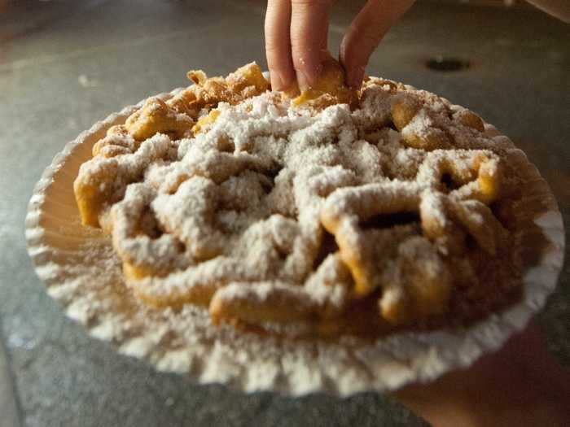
The image puts the funnel cake at a depth of 13.3 in.
From the lens, the paper plate is about 12.1 in away.
The camera depth at the surface at 301,195 is 13.6 in.
The surface at 399,352 is at a depth of 12.2 in.
The vector from the paper plate seen at 254,354 to the funnel cake seen at 309,206 has a length of 2.7 in.
The straight-line distance between the surface at 308,274 and the surface at 499,307 is 3.2 in.
